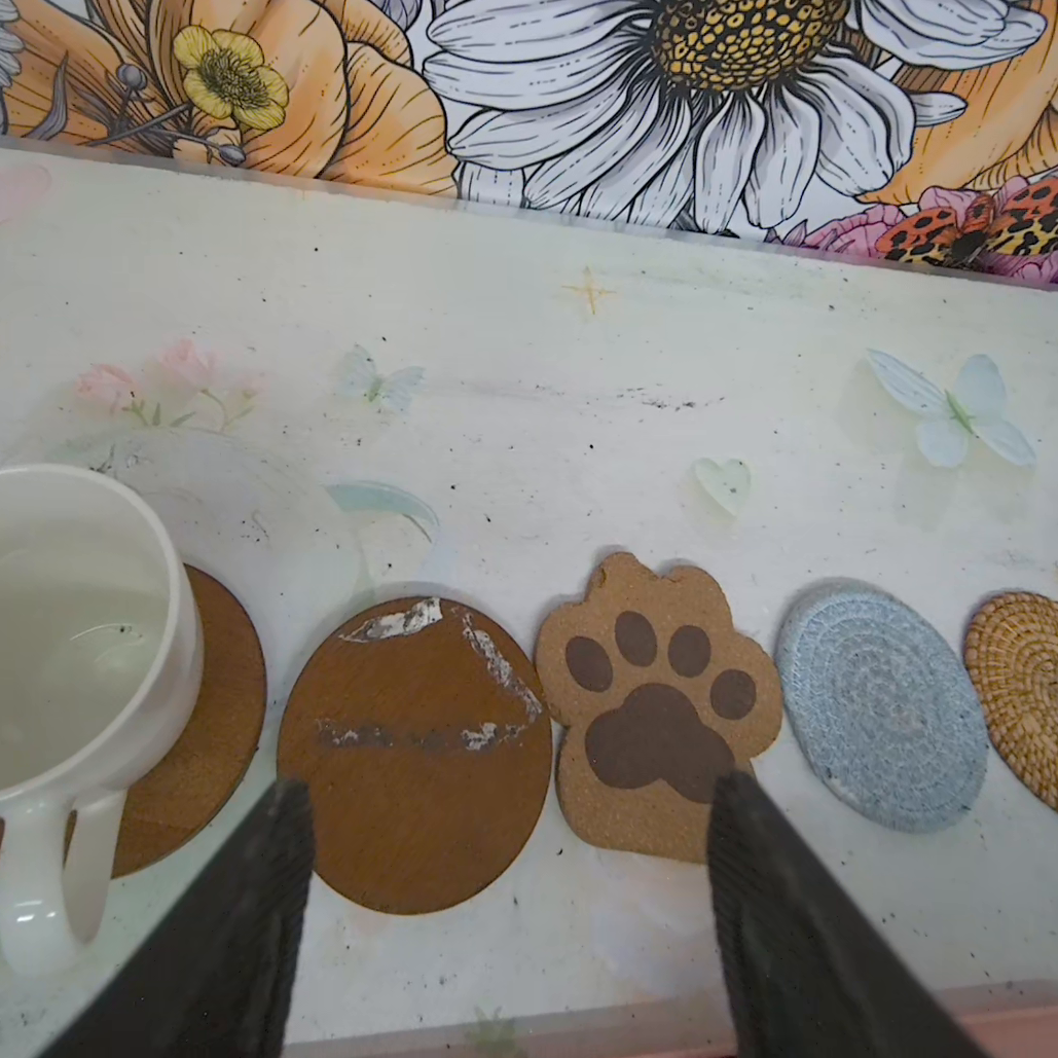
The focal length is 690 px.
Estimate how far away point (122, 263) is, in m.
0.365
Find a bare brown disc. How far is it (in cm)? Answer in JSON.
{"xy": [186, 787], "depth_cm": 25.0}
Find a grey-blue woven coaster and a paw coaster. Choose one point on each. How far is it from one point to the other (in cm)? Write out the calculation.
Grey-blue woven coaster: pixel (885, 714), depth ≈ 32.9 cm
Paw coaster: pixel (659, 684), depth ≈ 31.2 cm
Difference across the image ≈ 11.3 cm
Depth difference = 32.9 - 31.2 = 1.7 cm
Straight-line distance = √(difference across the image² + depth difference²) = √(11.3² + 1.7²) = 11.4 cm
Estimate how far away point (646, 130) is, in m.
0.428
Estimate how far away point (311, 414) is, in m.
0.347
